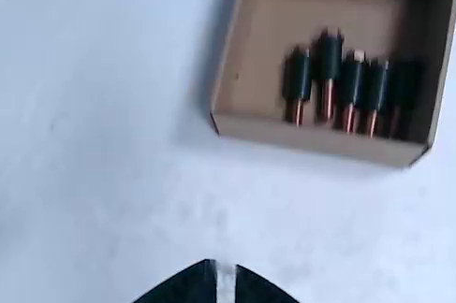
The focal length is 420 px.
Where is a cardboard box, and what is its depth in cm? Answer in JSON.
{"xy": [389, 22], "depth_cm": 34.1}
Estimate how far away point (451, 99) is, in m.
0.327
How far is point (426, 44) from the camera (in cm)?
32.6
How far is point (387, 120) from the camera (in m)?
0.320
